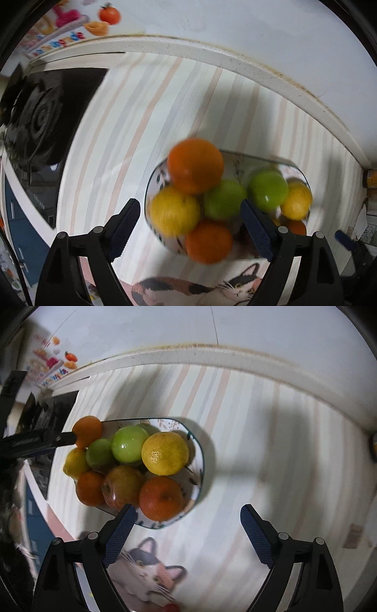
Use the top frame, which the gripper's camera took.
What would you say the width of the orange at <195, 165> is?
2 inches

